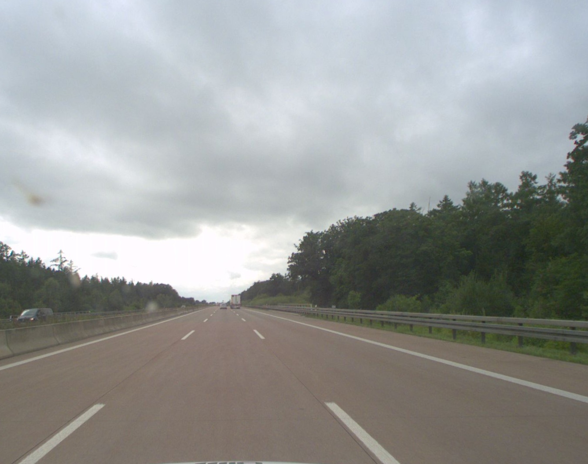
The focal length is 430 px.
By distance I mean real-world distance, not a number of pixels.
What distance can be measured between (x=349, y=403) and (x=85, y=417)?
3798 mm

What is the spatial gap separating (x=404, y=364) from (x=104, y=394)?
7.03 metres

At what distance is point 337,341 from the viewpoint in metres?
16.3

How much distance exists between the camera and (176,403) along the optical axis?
19.7ft

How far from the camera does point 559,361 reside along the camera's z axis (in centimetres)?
1124

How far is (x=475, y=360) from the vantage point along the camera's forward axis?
36.9 feet

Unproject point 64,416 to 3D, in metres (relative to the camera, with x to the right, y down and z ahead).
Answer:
(-3.15, 2.46, 5.13)

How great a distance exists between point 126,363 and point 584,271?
5270cm

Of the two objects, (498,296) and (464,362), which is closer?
(464,362)

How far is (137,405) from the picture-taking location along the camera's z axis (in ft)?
19.2

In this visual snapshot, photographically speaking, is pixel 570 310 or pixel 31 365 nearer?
pixel 31 365

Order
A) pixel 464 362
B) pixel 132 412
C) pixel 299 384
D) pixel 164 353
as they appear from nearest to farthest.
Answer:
pixel 132 412 → pixel 299 384 → pixel 464 362 → pixel 164 353

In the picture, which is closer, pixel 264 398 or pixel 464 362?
pixel 264 398

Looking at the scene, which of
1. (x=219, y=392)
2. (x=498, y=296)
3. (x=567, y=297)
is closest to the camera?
(x=219, y=392)

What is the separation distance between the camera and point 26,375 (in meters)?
8.23

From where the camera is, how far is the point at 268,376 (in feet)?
28.0

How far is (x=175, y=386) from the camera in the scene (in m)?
7.39

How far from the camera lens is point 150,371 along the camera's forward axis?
8.98 m

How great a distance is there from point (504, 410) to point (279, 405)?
10.0 feet

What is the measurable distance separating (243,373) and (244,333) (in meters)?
11.9

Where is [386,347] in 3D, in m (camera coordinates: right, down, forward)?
(2.92, 3.77, 14.33)

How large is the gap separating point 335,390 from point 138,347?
9.29 m

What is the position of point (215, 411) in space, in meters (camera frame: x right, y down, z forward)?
(-1.11, 2.48, 5.62)
